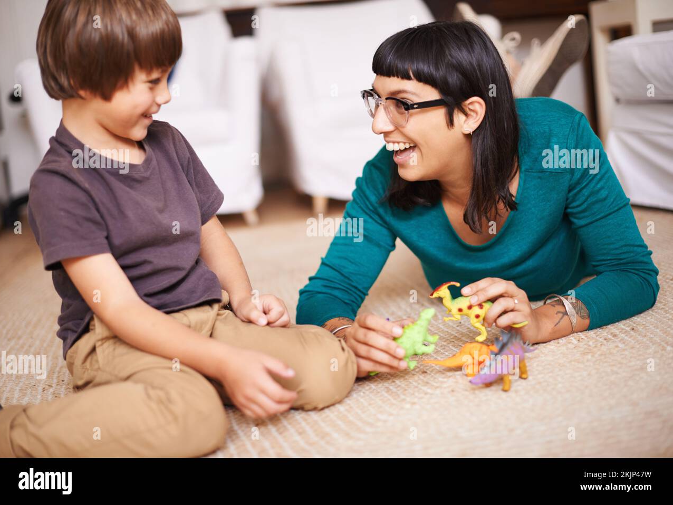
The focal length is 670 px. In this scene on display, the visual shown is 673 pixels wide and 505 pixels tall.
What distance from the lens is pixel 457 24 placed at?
1.13 metres

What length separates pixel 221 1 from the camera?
10.9ft

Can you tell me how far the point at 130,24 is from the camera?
867 millimetres

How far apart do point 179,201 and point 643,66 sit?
5.21ft

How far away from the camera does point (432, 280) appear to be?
1435 millimetres

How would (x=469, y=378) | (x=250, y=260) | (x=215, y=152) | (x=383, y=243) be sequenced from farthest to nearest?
(x=215, y=152) > (x=250, y=260) > (x=383, y=243) > (x=469, y=378)

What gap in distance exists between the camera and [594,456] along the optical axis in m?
0.80

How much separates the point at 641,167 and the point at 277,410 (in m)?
1.71

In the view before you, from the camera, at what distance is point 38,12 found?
332cm

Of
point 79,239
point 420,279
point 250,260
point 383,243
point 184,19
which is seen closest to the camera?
point 79,239

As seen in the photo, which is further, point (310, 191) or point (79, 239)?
point (310, 191)

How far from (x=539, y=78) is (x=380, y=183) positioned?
3.20ft

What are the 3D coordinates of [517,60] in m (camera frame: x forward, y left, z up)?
(3.46, -0.93, 0.98)

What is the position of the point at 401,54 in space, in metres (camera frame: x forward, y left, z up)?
(1.10, -0.11, 0.32)

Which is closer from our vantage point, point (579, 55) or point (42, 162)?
point (42, 162)

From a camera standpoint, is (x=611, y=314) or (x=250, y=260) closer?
(x=611, y=314)

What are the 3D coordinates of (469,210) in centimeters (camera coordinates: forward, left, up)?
(118, -23, 7)

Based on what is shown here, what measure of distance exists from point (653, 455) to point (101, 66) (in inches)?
32.6

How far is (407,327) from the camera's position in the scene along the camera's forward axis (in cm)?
99

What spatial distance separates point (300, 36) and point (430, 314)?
1.99 m

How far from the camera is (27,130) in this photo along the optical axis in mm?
3360

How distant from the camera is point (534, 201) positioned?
1.19 m

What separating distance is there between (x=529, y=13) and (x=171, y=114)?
181 cm
